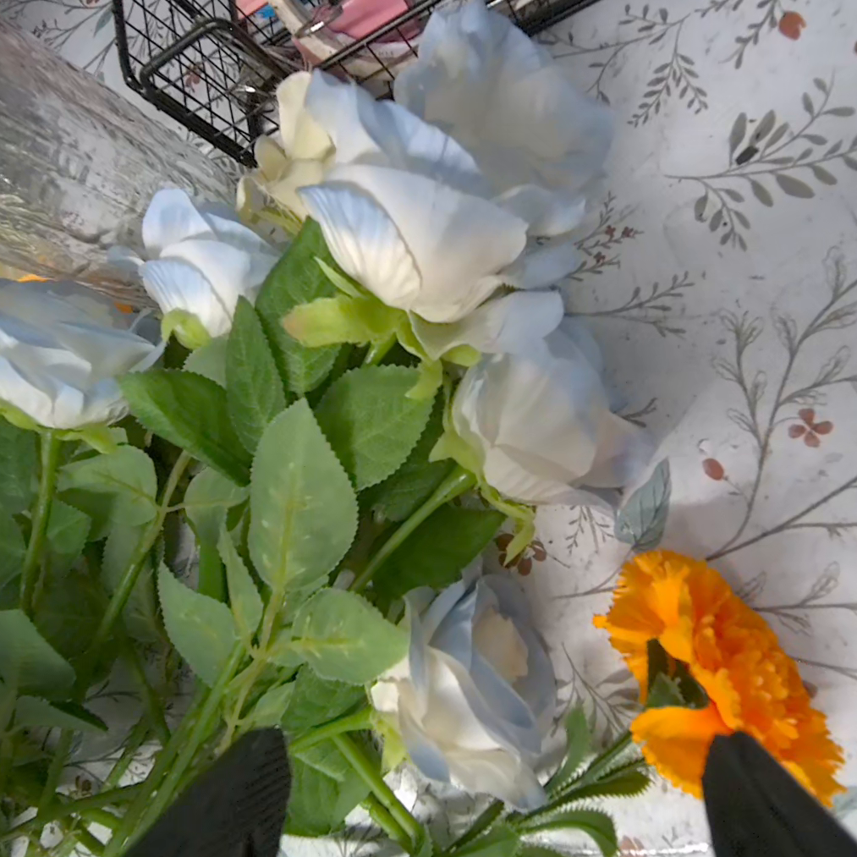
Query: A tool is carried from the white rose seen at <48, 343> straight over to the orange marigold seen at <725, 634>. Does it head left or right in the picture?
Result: right
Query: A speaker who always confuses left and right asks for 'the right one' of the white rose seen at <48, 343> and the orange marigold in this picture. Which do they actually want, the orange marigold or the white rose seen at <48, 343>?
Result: the white rose
